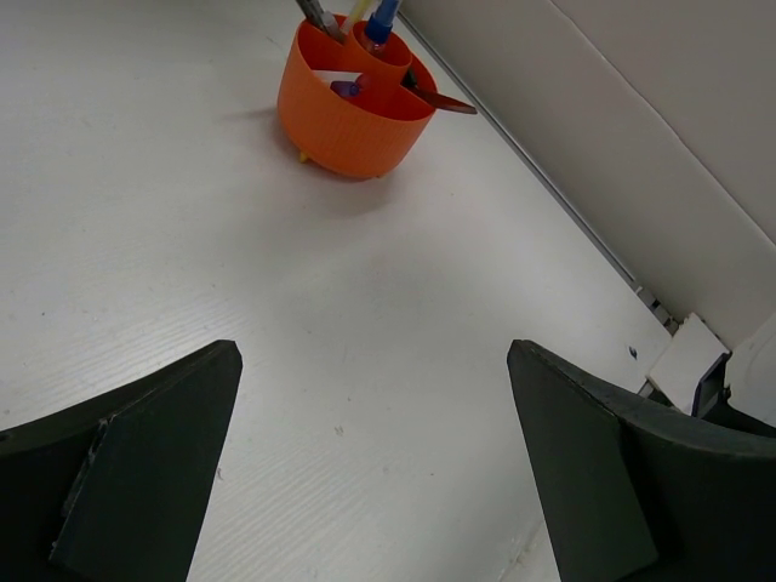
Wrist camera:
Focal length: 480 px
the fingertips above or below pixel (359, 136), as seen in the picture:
Below.
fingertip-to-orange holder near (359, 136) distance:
32.4 centimetres.
